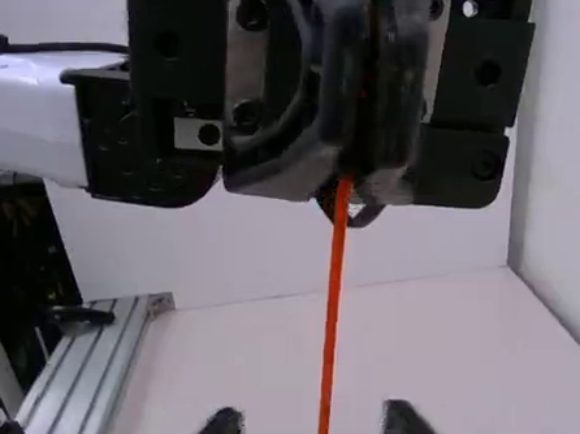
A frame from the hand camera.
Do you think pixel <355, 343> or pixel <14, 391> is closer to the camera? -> Pixel <355, 343>.
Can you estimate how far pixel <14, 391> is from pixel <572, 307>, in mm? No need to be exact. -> ~1195mm.
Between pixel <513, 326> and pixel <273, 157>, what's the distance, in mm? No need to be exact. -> ~761mm.
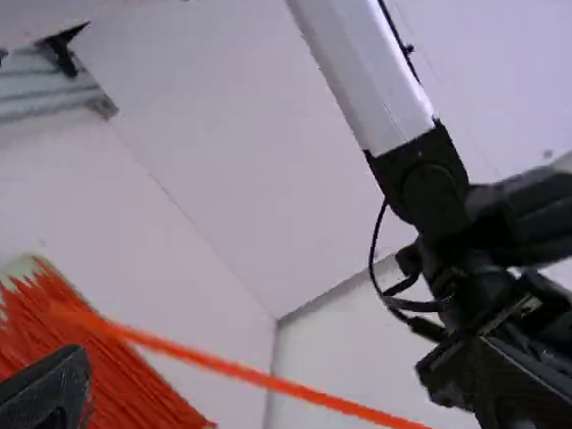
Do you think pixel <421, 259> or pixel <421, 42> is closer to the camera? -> Pixel <421, 259>.
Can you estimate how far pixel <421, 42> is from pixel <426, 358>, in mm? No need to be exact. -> ~672mm.
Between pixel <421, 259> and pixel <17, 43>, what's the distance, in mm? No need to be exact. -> ~389mm.
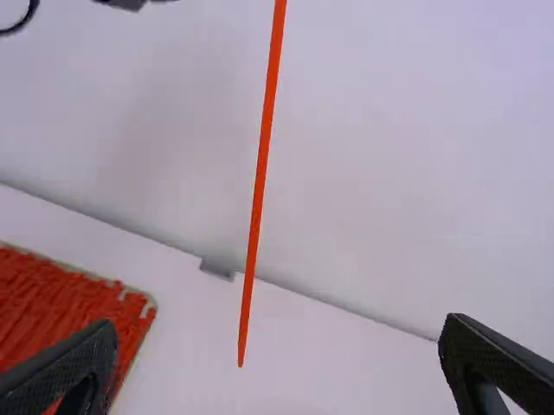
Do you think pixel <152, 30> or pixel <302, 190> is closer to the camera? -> Pixel <152, 30>.
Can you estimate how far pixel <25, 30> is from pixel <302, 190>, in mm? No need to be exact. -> ~452mm.
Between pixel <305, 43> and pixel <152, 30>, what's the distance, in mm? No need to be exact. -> ~205mm.
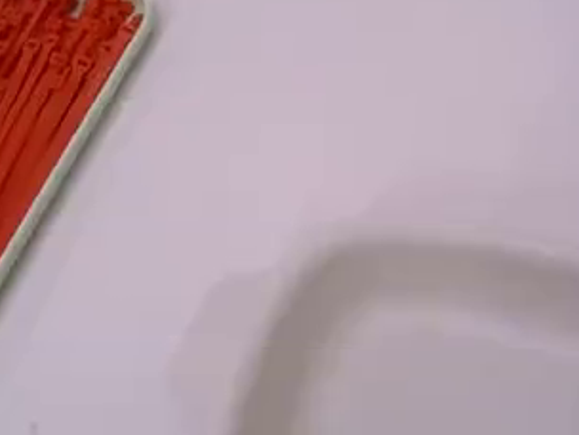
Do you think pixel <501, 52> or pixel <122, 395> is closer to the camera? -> Pixel <122, 395>.
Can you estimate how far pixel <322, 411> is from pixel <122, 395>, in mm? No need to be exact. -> ~86mm.
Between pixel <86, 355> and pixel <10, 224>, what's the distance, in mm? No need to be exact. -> ~82mm.
